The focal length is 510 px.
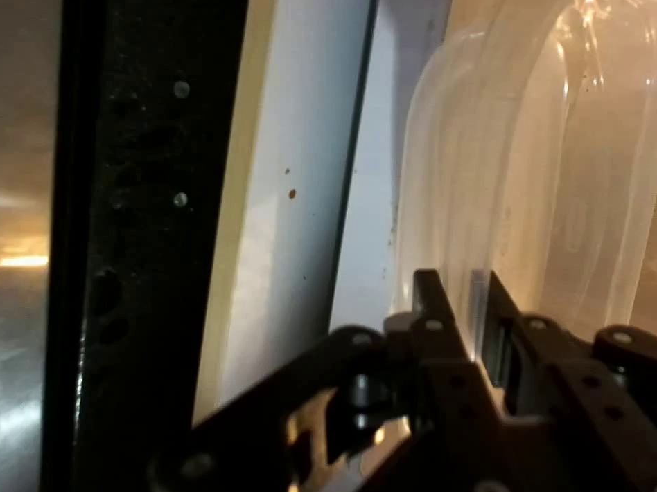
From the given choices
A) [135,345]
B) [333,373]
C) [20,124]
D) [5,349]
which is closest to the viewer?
[333,373]

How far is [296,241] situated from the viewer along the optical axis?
285 millimetres

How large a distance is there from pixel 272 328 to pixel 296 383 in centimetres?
19.1

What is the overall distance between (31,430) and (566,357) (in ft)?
0.881

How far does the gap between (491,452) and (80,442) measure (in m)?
0.292

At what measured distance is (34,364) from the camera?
0.259 meters

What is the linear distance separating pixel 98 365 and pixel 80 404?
0.078ft

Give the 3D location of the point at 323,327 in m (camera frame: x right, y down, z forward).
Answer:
(-0.003, 0.055, 0.341)

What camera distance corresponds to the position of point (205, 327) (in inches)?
10.62

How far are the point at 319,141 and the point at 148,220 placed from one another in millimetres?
104

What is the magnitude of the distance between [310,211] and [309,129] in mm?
48

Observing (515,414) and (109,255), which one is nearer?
(515,414)

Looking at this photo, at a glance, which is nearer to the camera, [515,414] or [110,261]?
[515,414]

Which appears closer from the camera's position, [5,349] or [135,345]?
[5,349]

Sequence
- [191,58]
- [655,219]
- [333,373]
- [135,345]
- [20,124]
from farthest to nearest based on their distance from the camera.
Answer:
[655,219]
[135,345]
[191,58]
[20,124]
[333,373]

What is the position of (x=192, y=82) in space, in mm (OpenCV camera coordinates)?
(-73, -89, 281)

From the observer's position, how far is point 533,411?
0.109 meters

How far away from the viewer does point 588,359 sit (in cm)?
10.3

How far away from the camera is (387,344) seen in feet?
0.410

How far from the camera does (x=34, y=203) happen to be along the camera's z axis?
0.771 ft

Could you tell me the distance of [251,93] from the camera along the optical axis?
0.231 m

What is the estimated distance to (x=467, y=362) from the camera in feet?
0.336

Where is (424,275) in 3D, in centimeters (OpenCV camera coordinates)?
(3.0, 0.9, 15.9)
